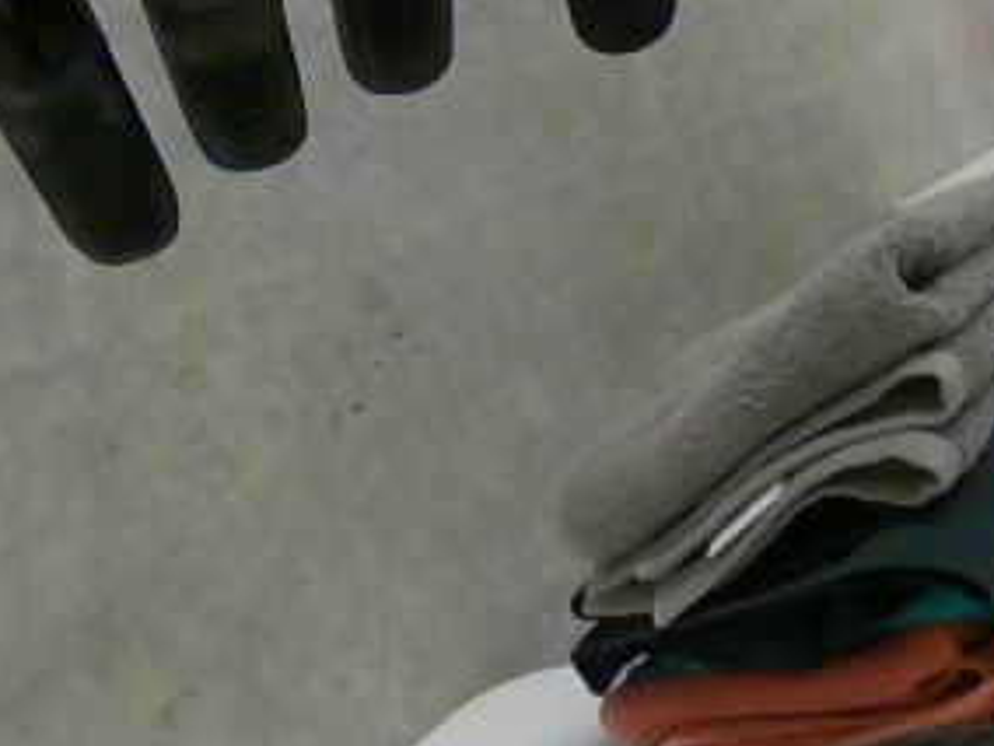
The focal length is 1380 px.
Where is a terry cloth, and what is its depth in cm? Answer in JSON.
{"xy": [915, 278], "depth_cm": 53.5}
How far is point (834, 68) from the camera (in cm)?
167.3
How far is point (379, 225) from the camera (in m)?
0.96
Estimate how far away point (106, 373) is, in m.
0.76
